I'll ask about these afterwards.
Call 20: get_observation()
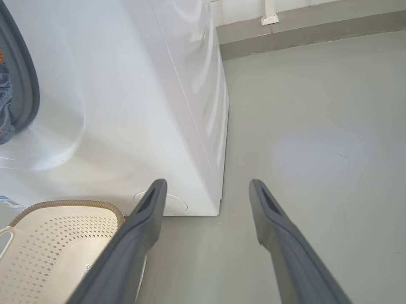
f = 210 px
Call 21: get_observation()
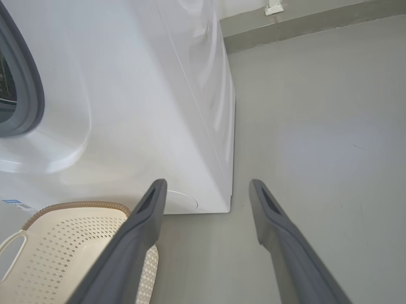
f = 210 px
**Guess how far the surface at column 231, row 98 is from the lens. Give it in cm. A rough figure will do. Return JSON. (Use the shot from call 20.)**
{"value_cm": 70}

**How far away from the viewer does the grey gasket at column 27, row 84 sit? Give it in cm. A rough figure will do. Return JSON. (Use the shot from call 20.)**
{"value_cm": 24}

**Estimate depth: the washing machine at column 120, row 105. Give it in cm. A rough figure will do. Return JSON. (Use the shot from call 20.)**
{"value_cm": 23}

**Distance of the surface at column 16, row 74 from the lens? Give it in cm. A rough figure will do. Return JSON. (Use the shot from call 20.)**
{"value_cm": 23}

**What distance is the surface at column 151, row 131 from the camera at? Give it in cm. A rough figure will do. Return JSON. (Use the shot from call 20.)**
{"value_cm": 25}

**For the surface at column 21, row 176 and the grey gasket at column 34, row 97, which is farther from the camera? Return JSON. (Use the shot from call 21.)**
{"value": "surface at column 21, row 176"}

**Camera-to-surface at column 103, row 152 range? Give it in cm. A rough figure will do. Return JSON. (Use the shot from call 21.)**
{"value_cm": 29}

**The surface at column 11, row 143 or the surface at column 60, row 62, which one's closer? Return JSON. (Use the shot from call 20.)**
{"value": "surface at column 60, row 62"}

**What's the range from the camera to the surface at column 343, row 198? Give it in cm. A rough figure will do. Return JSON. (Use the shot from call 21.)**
{"value_cm": 39}

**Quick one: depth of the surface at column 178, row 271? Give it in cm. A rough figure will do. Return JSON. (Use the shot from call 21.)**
{"value_cm": 40}

